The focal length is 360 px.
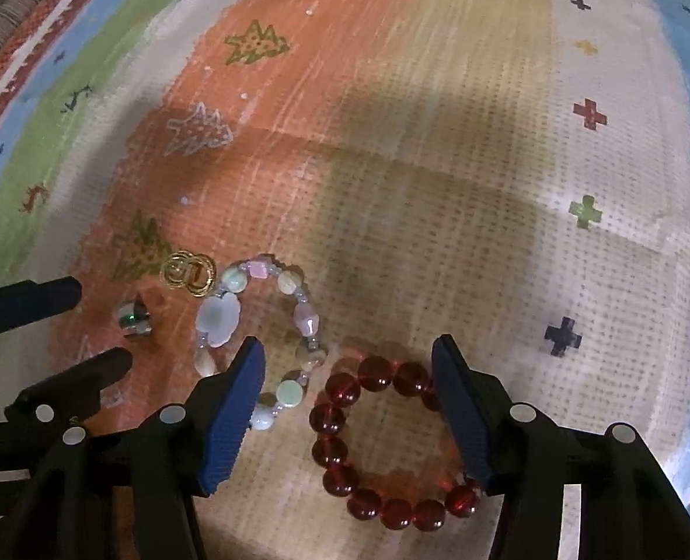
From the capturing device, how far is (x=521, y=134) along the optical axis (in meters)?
0.140

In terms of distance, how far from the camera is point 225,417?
3.25 inches

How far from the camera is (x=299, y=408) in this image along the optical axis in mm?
131

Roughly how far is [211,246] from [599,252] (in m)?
0.167

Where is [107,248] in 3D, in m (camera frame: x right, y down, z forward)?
(-0.121, -0.014, 0.153)

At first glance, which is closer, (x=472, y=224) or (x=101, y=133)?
(x=472, y=224)

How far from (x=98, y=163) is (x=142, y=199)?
0.053 meters

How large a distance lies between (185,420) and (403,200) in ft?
0.368

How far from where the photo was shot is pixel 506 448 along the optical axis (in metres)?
0.069

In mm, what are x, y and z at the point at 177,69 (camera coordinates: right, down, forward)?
(-105, -128, 175)

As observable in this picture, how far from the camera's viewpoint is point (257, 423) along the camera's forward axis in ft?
0.422

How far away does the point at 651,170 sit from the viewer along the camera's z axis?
4.91 inches

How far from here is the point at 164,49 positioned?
0.601 ft

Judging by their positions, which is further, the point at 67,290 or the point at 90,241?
the point at 90,241

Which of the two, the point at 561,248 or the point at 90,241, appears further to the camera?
the point at 90,241

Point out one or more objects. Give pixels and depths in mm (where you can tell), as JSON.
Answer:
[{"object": "small silver ring", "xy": [136, 322]}, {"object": "striped woven cloth", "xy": [472, 123], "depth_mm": 145}]

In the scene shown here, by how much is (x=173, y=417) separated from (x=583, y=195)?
170mm

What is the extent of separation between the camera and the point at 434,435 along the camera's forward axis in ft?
0.400
